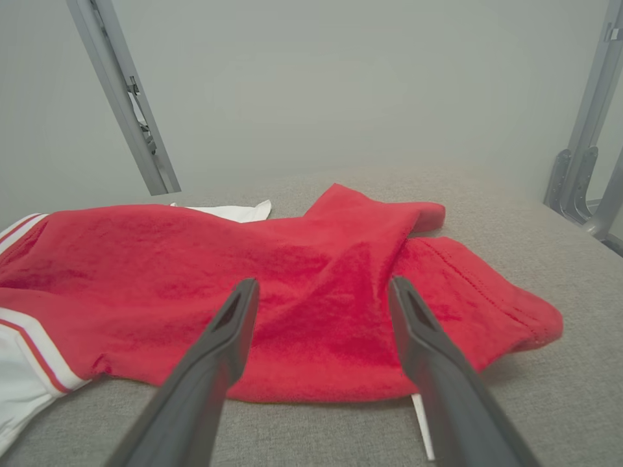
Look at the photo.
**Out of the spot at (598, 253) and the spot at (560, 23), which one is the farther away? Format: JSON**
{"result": "spot at (560, 23)"}

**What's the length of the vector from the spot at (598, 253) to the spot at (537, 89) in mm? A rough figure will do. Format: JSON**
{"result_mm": 607}

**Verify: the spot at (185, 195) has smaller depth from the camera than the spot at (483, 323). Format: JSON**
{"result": false}

